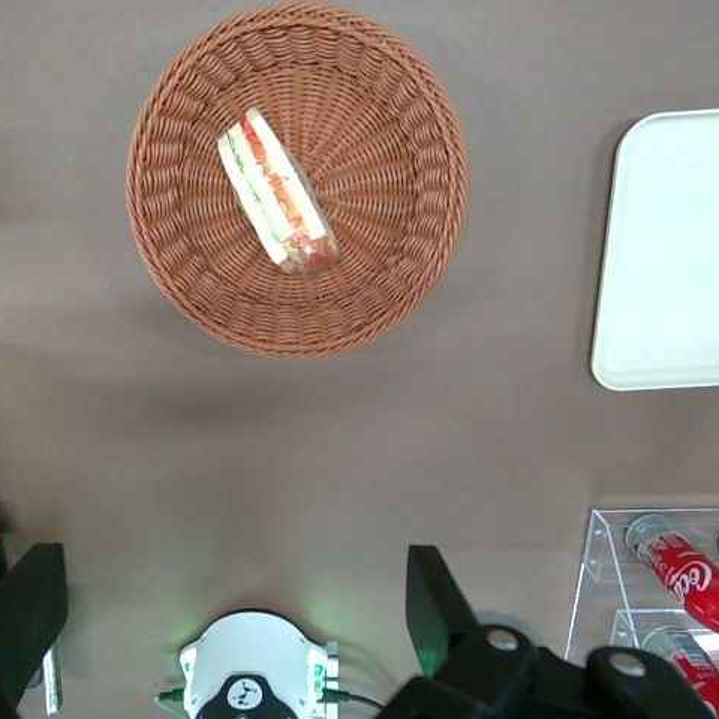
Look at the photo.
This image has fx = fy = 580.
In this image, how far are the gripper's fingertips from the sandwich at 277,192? 0.346 meters.
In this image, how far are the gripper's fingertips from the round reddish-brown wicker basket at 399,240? 0.436 meters.
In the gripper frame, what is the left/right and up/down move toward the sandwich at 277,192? Right: 0.009 meters, up: 0.138 meters.
